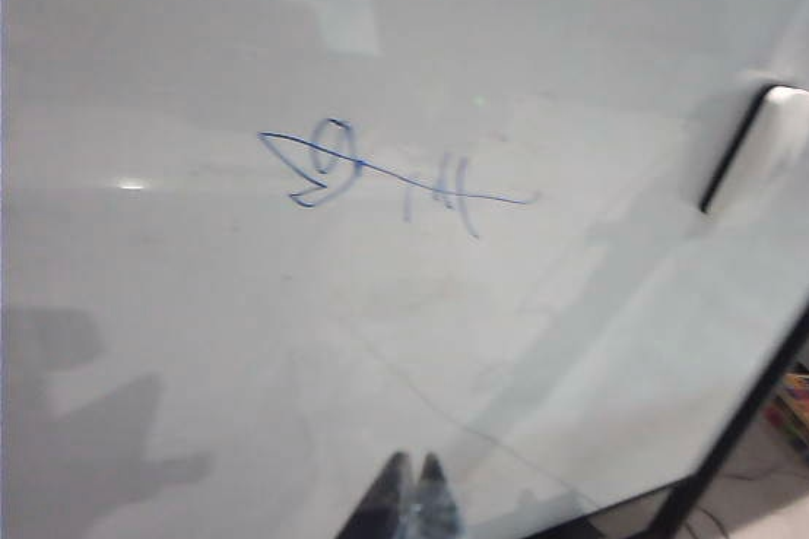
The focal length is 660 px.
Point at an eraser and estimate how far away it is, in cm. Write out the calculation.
Position in the image: (761, 138)
Edges: (732, 210), (798, 87)
Size in the image = √((798 − 732)² + (210 − 87)²) = 140 px
Actual size ≈ 11.5 cm
Distance from the camera = focal length × actual size / size in the image = 660 × 11.5 / 140 = 54.2 cm
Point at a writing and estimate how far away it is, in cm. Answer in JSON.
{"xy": [395, 176], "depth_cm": 39.3}
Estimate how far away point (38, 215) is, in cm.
30.1
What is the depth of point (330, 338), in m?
0.433
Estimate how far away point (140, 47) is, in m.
0.288
